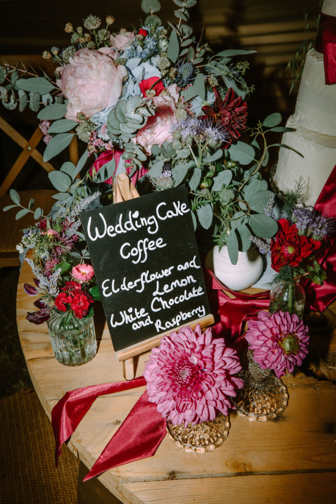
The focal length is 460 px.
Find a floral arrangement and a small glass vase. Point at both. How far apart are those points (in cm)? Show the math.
Floral arrangement: at (59, 263), depth ≈ 63.1 cm
Small glass vase: at (259, 393), depth ≈ 61.8 cm
Difference across the image ≈ 32.7 cm
Depth difference = 63.1 − 61.8 = 1.3 cm
Total distance = √(difference across the image² + depth difference²) = √(32.7² + 1.3²) = 32.7 cm
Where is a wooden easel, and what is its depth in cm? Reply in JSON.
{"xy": [139, 348], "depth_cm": 63.6}
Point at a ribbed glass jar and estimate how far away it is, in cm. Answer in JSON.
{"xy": [72, 338], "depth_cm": 65.1}
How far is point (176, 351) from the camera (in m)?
0.516
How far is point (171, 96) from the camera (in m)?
0.624
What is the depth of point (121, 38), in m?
0.623
